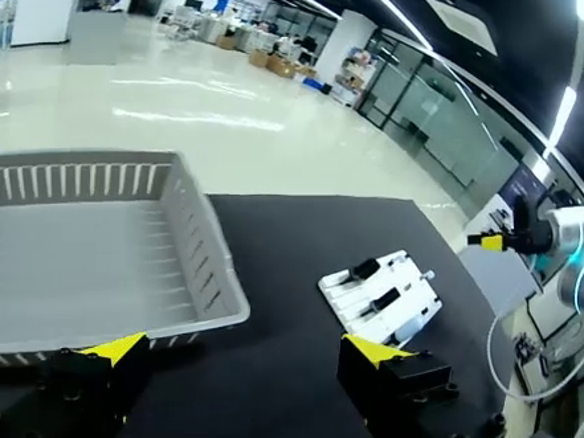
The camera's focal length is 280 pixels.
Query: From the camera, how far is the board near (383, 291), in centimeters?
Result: 44.7
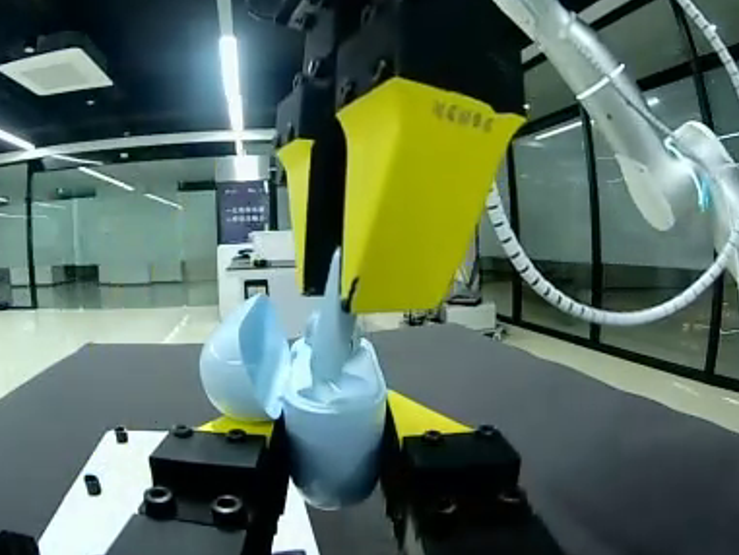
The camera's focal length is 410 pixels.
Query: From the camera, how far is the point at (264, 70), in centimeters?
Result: 347.8
